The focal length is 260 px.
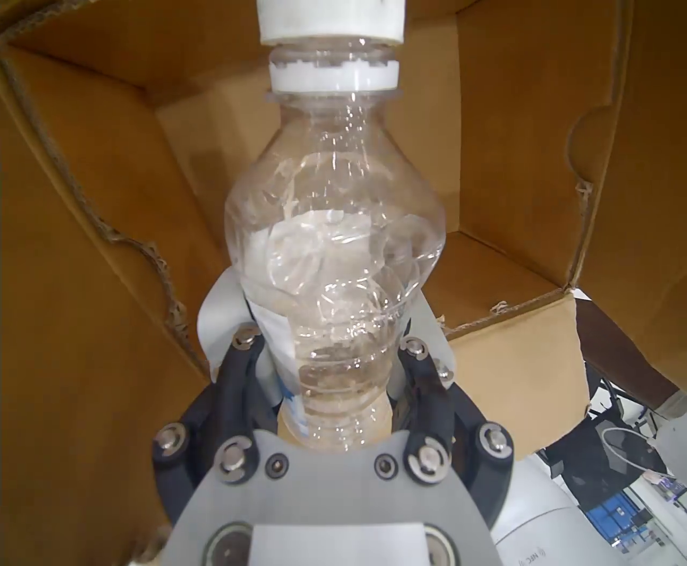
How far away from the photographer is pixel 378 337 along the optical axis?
0.283 feet

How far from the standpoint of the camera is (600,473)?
1.155 metres

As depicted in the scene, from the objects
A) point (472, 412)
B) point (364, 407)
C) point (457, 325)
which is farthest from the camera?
point (457, 325)

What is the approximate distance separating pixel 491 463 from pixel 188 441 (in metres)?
0.082

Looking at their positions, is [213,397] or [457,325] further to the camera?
[457,325]

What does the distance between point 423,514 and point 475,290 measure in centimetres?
20.6

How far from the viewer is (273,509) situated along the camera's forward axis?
0.168ft

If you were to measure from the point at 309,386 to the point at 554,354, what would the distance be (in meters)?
0.222

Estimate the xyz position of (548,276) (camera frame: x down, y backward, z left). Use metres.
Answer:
(-0.007, -0.213, -0.184)

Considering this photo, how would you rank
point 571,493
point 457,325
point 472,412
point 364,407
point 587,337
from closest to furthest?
point 472,412, point 364,407, point 457,325, point 587,337, point 571,493

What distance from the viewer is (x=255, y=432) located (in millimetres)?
64

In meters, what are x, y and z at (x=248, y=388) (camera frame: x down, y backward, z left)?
(0.033, -0.080, 0.027)

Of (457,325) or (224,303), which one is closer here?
(224,303)

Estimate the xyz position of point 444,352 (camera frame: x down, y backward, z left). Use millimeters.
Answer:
(26, -98, -43)

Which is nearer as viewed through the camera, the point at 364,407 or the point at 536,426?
the point at 364,407

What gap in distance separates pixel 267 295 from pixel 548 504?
1.797 ft

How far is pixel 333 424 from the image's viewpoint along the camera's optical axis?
0.340 ft

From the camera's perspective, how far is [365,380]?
9.3cm

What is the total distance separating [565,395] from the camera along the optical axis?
20.9 centimetres

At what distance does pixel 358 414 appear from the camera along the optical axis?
0.103 meters

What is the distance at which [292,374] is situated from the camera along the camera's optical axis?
3.57 inches

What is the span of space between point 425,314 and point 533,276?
0.176m
